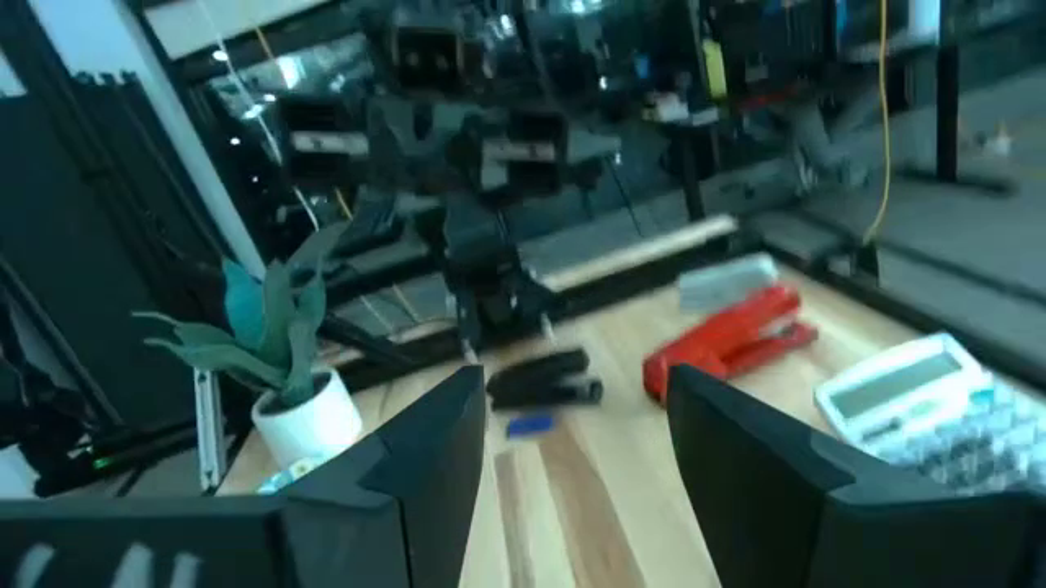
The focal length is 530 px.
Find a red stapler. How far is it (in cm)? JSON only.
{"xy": [754, 332], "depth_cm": 49.7}
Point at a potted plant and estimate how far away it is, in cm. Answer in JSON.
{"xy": [303, 414], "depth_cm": 54.3}
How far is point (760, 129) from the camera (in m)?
3.208
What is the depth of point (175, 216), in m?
2.819
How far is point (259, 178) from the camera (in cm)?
344.3
